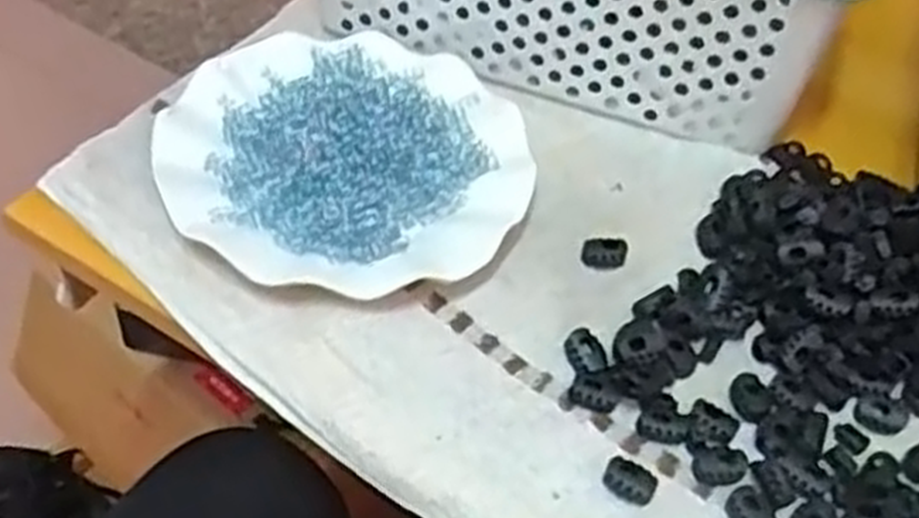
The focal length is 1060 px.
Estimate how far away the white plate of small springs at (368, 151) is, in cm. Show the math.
Edge pixels: (150, 165), (537, 168)
True span: about 18.9 cm
Span in pixels = sqrt((537 - 150)^2 + (168 - 165)^2) = 387 px
Distance = focal length * true span / span in pixels = 1060 * 18.9 / 387 = 51.8 cm
